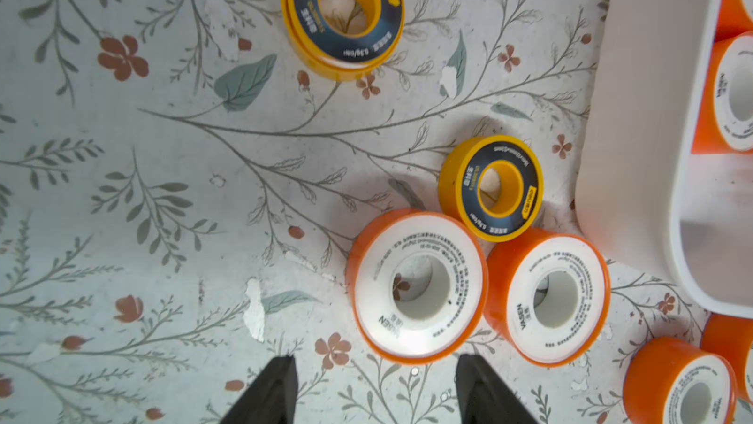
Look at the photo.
Suppose the black-faced yellow spool @ (498, 219) leans over sideways onto the orange spool @ (680, 381). Which side of the black-faced yellow spool @ (498, 219) should be propped, left or right, camera's view?

right

If a robot used the black-faced yellow spool @ (498, 219)'s position as its estimate of where the orange spool @ (680, 381) is, which way would that estimate be off in the image, right or left?

left

Reading the photo row by row from the bottom, which of the orange spool @ (680, 381) or the black-faced yellow spool @ (498, 219) would you reach first?

the orange spool

